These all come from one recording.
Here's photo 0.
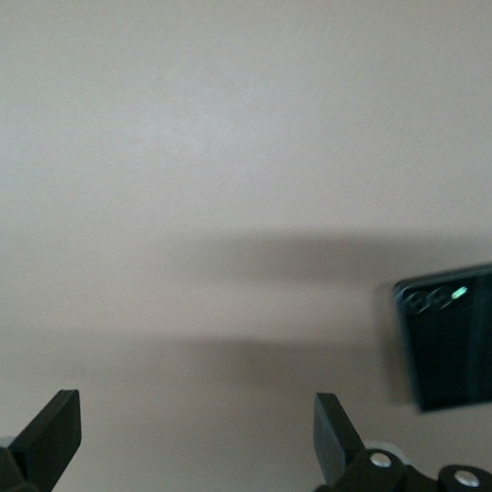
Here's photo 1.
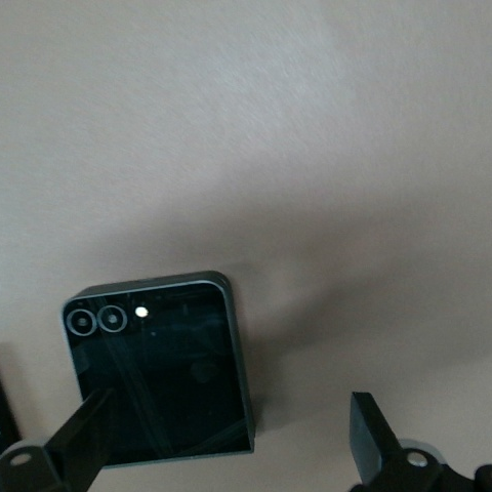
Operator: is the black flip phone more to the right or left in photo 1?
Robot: left
